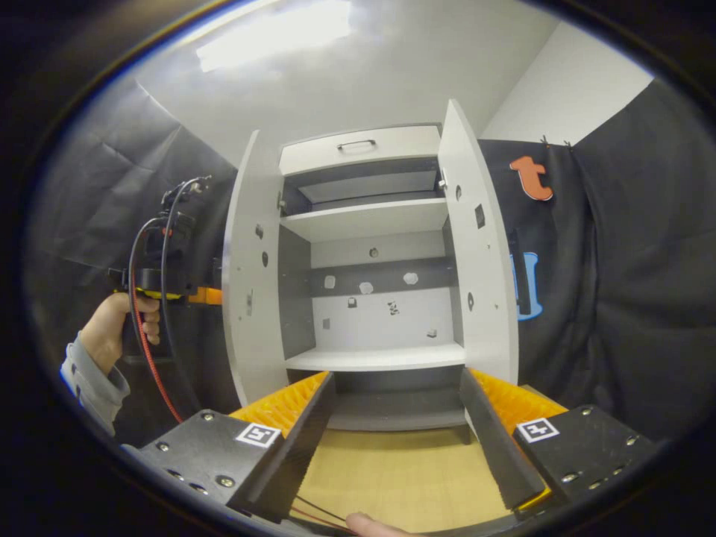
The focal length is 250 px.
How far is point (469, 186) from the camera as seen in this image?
0.366m

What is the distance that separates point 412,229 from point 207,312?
0.974m

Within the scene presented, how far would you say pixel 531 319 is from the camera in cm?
75.0

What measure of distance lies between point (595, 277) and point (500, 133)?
1.683 meters

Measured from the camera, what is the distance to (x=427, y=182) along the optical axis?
2.421 feet

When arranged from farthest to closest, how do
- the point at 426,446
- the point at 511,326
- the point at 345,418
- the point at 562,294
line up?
1. the point at 562,294
2. the point at 345,418
3. the point at 426,446
4. the point at 511,326

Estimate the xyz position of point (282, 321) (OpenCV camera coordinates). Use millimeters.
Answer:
(-203, 154, 595)

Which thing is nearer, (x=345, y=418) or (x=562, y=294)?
(x=345, y=418)

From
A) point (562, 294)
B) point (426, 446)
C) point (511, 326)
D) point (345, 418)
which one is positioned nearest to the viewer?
point (511, 326)

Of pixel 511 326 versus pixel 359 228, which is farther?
pixel 359 228

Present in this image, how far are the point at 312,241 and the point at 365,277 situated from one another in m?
0.248

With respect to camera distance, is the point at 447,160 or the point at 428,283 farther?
the point at 428,283

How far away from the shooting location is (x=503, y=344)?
10.73 inches

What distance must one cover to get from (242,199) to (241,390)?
39.6cm

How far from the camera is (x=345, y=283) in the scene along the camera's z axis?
0.885 m

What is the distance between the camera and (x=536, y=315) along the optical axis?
74.3 cm

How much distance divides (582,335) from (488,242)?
0.912m

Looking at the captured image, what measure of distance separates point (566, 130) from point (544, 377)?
1518mm

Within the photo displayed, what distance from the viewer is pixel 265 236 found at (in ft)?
1.741

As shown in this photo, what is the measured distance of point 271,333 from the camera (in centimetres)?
51.0

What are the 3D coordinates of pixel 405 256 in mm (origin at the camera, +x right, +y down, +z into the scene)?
(170, -48, 849)

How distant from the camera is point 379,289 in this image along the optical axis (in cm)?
85.7

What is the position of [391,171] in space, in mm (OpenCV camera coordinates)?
(92, -337, 675)
